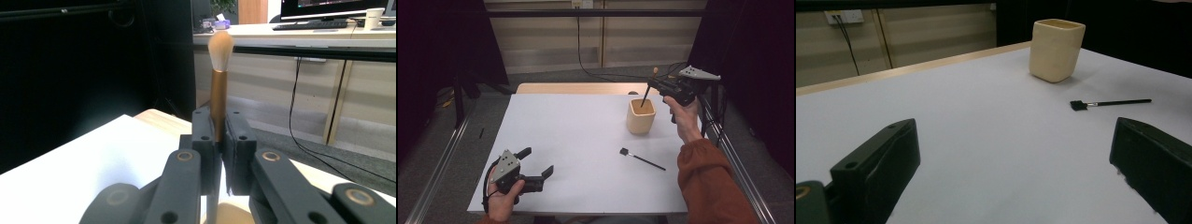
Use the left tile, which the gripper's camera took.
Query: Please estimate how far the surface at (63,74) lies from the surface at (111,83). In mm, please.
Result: Roughly 257 mm
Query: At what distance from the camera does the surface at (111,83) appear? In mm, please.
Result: Roughly 1198 mm
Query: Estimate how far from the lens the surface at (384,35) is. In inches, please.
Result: Roughly 36.9 in
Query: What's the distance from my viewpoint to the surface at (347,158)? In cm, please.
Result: Roughly 129.5 cm
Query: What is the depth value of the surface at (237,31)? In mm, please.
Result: Roughly 1549 mm
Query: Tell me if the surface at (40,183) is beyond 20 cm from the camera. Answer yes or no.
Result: Yes
